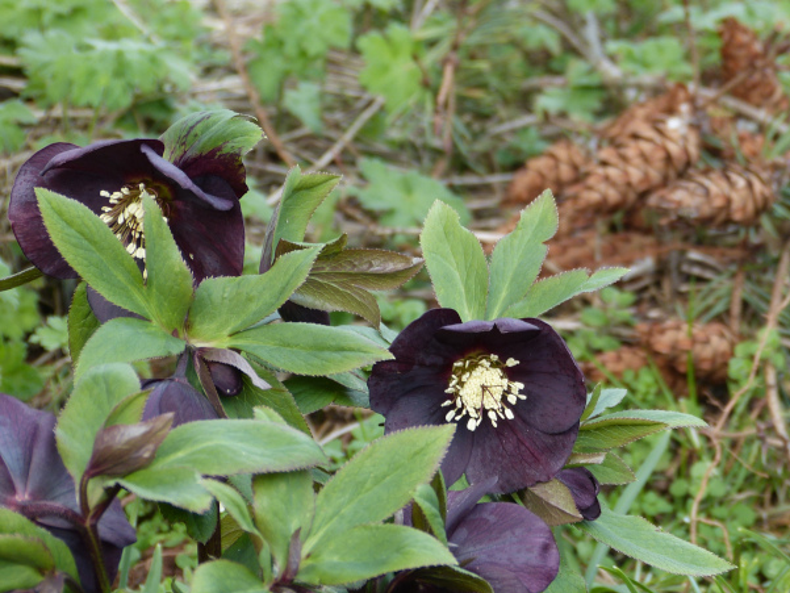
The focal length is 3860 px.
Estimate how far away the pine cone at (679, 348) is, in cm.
166.0
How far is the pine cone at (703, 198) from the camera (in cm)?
168.0
